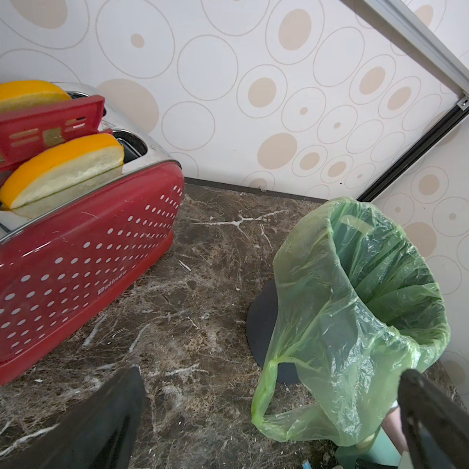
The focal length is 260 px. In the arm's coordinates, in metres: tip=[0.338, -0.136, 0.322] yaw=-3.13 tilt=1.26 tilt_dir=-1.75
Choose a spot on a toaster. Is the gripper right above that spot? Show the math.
Toaster: pixel (6, 277)
Going straight down, the gripper lands at: (130, 453)
Error right in the picture ≈ -0.135 m
Error up in the picture ≈ 0.079 m
Picture right, in the arm's axes = (cos(yaw), sin(yaw)) = (cos(-3.13), sin(-3.13)) = (-1.000, -0.012)
Picture up, in the arm's axes = (-sin(yaw), cos(yaw)) = (0.012, -1.000)
Move = error right × picture right + error up × picture up = -0.135 × (-1.000, -0.012) + 0.079 × (0.012, -1.000) = (0.136, -0.077) m
New position = tip + move = (0.338, -0.136) + (0.136, -0.077) = (0.474, -0.213) m
Length of the move = √(0.136² + (-0.077)²) = 0.156 m
Lined up (within 0.02 m)? 0.156 ≥ 0.02, so no
